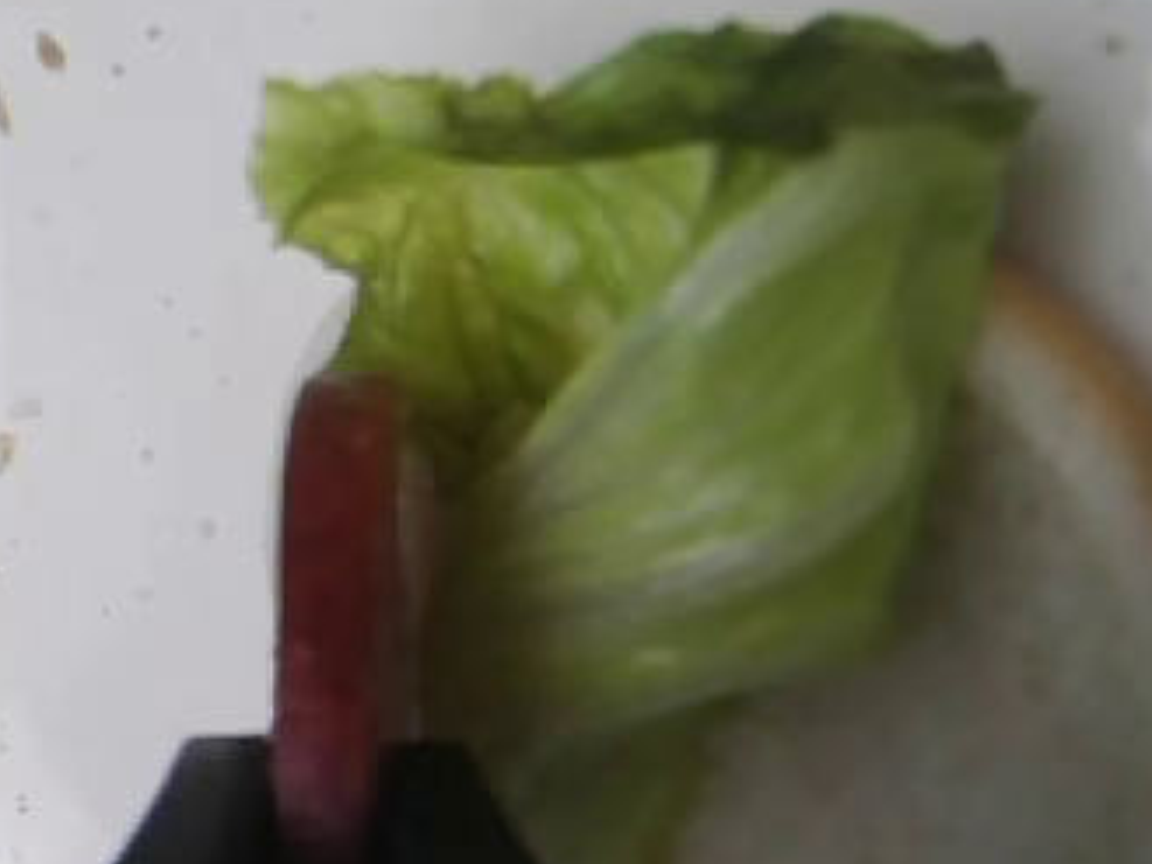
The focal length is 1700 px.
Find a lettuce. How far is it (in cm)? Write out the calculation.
Pixel: (667, 306)
Edge pixels: (630, 47), (713, 696)
Size in the image = √((713 − 630)² + (696 − 47)²) = 654 px
Real size ≈ 4.4 cm
Depth = focal length × real size / size in the image = 1700 × 4.4 / 654 = 11.4 cm
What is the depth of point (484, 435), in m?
0.131
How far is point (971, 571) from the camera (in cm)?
12.6
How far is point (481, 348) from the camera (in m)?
0.132
